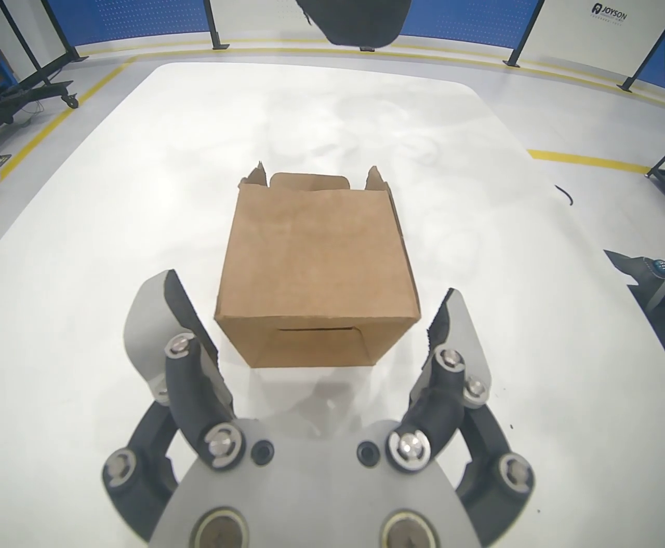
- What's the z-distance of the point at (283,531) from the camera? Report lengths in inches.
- ~1.8in.
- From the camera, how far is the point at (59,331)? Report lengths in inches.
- ~6.4in.
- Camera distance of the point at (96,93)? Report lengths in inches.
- ~69.5in.
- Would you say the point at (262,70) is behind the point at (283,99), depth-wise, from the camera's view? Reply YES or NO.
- YES.
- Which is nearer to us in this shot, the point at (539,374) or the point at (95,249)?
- The point at (539,374).
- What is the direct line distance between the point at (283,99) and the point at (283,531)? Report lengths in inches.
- ~17.9in.
